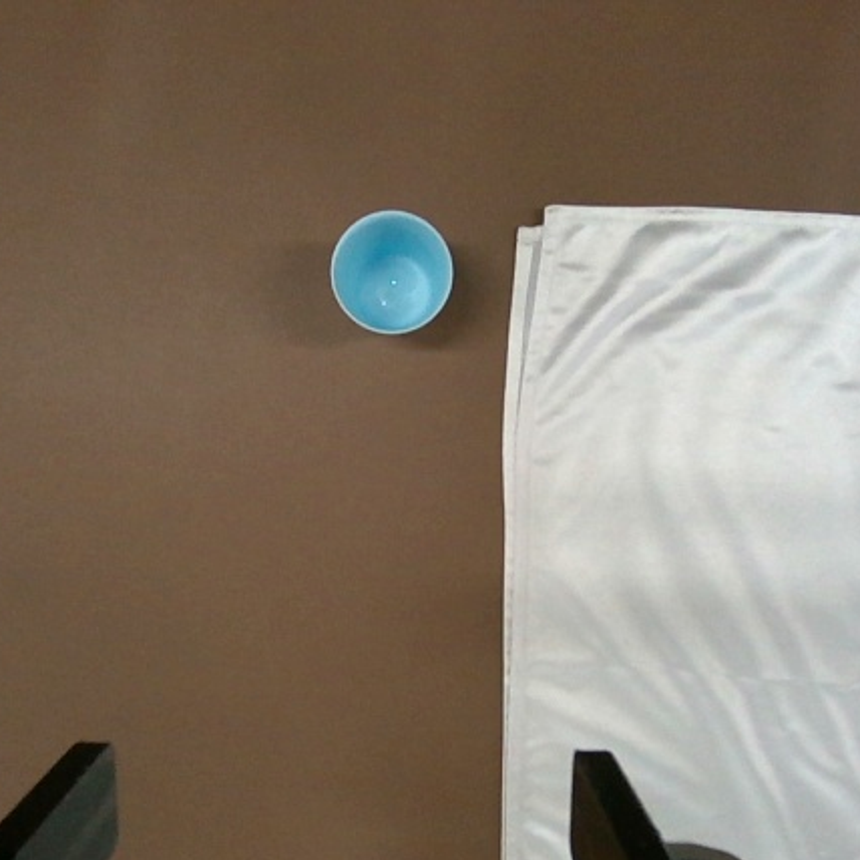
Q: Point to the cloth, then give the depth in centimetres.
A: <770, 565>, 58.3 cm
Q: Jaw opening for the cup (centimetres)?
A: about 8.4 cm
